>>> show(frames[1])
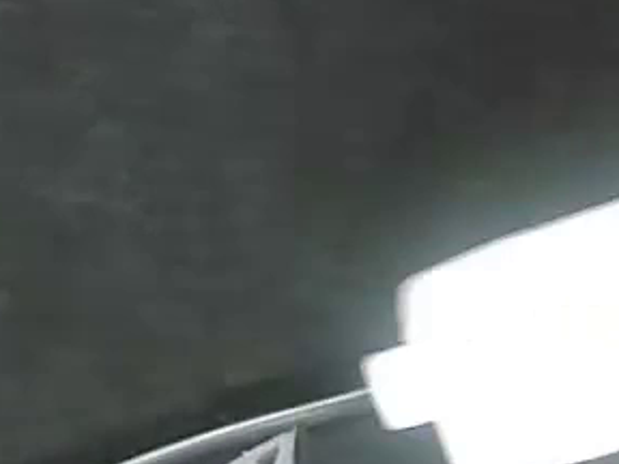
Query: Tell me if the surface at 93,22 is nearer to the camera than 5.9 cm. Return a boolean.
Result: false
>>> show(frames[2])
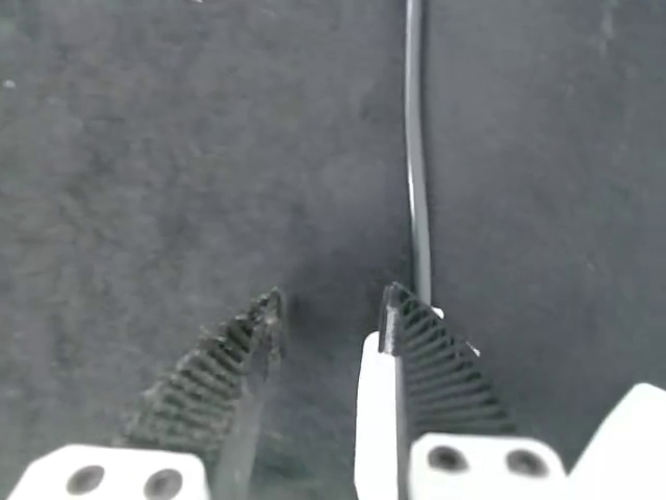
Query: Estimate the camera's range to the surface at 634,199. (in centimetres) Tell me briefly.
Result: The camera is 13.3 cm from the surface at 634,199.
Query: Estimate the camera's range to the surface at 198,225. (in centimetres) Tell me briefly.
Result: 12.3 cm from the camera.
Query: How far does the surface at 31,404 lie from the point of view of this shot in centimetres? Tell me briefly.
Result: Close to 12.9 cm.
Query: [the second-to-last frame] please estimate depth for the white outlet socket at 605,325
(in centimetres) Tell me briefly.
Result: About 12.9 cm from the camera.
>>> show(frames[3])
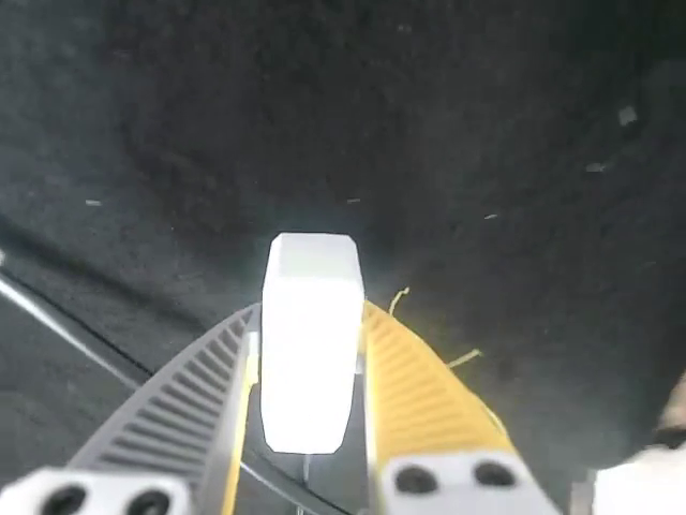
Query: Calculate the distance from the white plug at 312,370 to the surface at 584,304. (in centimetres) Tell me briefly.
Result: It comes to 8.3 cm.
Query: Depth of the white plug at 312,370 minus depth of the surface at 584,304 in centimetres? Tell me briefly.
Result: Something like -2.6 cm.
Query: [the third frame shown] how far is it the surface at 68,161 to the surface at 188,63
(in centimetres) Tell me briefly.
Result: That's roughly 3.7 cm.
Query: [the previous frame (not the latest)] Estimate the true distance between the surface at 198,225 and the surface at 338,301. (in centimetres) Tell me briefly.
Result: I get 4.3 cm.
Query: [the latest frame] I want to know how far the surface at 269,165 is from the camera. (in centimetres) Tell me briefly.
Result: Roughly 11.6 cm.
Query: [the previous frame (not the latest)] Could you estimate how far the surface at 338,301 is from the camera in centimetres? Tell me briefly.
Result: About 13.0 cm.
